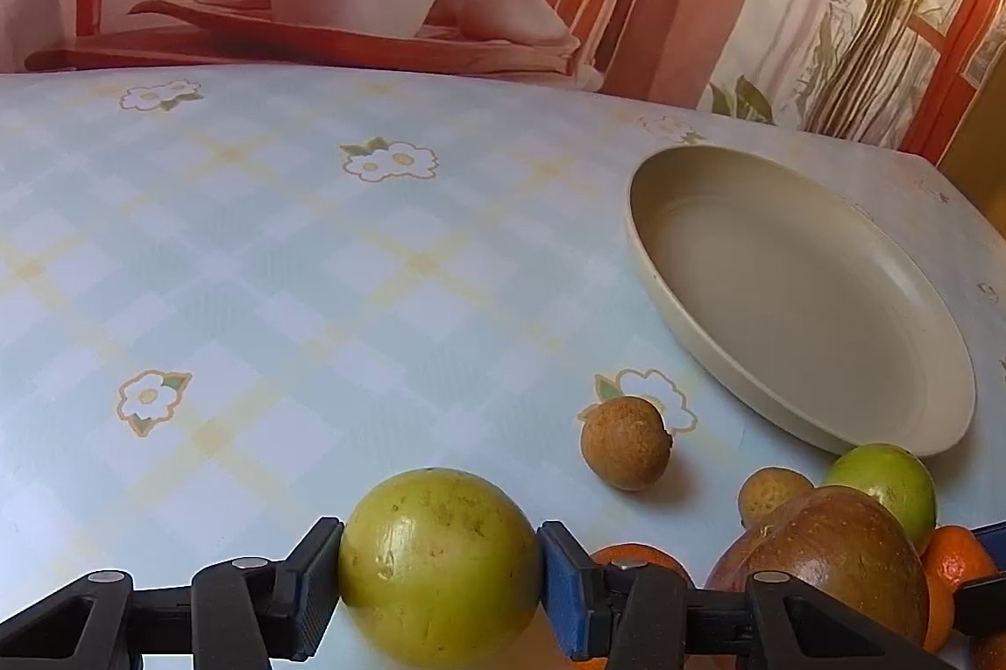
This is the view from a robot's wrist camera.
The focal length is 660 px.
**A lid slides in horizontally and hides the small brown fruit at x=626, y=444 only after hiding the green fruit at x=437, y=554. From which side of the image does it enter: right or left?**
left

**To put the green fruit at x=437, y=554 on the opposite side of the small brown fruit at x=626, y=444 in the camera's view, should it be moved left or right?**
right

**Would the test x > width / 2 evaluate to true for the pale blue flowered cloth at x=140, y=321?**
no

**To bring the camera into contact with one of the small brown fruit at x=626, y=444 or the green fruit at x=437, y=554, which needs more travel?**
the small brown fruit

